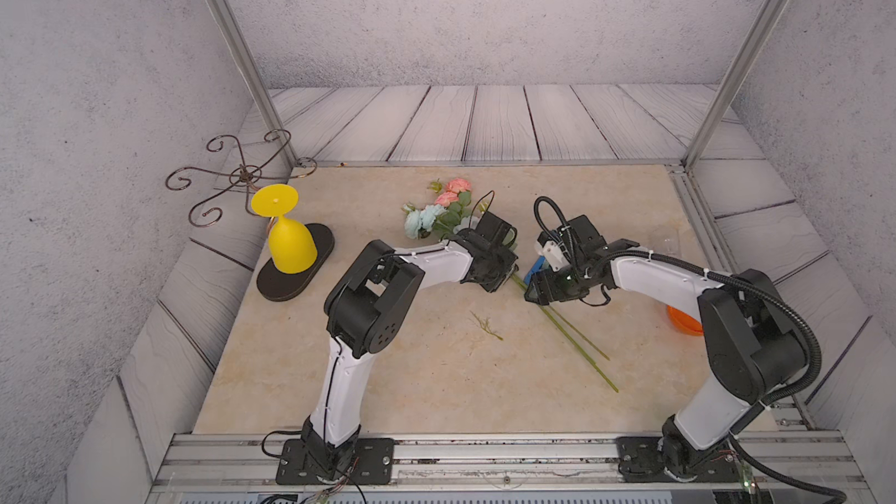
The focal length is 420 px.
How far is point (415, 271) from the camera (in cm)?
56.1
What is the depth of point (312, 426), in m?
0.643
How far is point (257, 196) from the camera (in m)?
0.723
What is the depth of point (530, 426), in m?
0.791
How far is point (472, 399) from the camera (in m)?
0.819
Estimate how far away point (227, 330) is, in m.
0.930
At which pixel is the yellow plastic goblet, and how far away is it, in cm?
(289, 244), 76.8 cm
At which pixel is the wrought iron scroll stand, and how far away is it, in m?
(242, 174), 0.767 m
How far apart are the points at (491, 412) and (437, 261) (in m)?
0.369
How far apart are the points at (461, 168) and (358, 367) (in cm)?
76.9
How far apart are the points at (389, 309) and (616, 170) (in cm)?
90.1
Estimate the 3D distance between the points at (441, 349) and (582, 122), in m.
0.712
